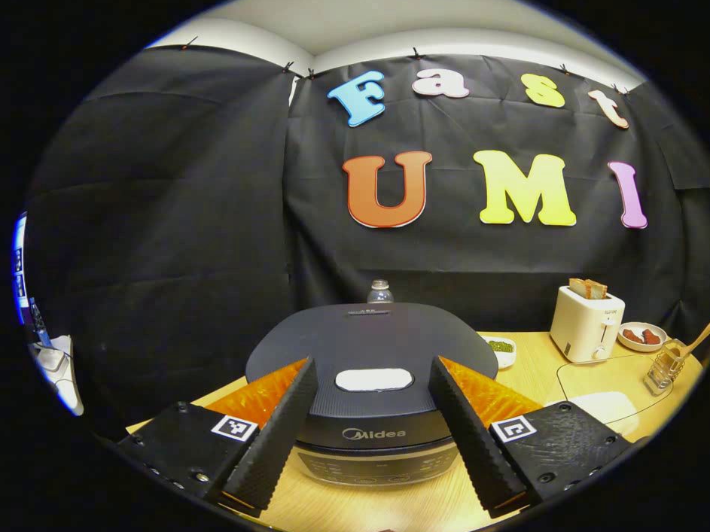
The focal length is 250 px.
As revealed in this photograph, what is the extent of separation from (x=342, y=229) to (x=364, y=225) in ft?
0.250

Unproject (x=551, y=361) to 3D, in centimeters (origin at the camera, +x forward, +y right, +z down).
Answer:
(34.0, 40.6, 23.1)

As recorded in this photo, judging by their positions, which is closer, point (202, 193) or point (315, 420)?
point (315, 420)

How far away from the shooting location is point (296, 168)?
838mm

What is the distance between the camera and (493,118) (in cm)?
57.0

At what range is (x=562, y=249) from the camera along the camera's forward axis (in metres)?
0.536

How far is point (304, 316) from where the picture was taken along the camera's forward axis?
0.291 meters

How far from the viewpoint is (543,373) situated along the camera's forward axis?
306 millimetres

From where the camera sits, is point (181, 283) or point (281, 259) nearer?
point (181, 283)

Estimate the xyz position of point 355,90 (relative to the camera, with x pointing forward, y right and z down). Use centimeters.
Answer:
(74.9, -3.2, -83.2)

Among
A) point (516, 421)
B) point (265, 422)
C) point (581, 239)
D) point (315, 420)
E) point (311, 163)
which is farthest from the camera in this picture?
point (311, 163)

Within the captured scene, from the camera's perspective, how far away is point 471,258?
26.08 inches

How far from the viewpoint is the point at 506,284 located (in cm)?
62.5

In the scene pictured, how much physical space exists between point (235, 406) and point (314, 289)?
0.802 m

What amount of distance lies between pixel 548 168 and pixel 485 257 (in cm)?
42.2

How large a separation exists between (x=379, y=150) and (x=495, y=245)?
0.526 metres

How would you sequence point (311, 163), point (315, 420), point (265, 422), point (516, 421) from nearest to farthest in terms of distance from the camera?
point (516, 421), point (265, 422), point (315, 420), point (311, 163)

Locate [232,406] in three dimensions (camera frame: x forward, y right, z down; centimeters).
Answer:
(8.6, -6.2, 7.6)

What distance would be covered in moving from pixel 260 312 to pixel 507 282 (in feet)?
2.690

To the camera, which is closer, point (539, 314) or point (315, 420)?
point (315, 420)

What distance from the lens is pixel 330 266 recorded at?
838 millimetres

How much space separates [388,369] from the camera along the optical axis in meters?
0.158

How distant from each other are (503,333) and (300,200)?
835mm
